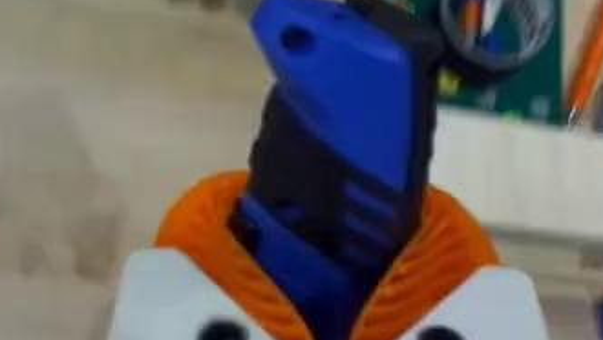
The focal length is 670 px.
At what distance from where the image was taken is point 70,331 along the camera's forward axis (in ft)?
1.40

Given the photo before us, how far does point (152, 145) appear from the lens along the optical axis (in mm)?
473

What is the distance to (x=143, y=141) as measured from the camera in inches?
18.55

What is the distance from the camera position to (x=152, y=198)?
46.4cm

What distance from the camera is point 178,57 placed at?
1.620 ft

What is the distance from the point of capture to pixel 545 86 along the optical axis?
57.6 cm

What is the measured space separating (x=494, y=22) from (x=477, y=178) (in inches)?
5.66

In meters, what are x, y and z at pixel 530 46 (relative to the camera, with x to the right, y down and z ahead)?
(0.178, -0.096, 0.514)

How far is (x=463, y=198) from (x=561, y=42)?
0.726ft

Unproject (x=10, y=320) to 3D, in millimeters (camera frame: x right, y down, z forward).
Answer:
(-181, 94, 420)

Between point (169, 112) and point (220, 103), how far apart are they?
1.51 inches

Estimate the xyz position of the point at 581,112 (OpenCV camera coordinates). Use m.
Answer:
(0.242, -0.050, 0.571)

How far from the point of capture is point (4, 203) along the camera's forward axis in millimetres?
436

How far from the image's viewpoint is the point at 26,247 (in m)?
0.43

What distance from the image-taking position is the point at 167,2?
0.50 metres

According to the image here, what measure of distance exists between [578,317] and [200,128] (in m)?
0.33

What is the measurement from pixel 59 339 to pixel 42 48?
0.650 ft
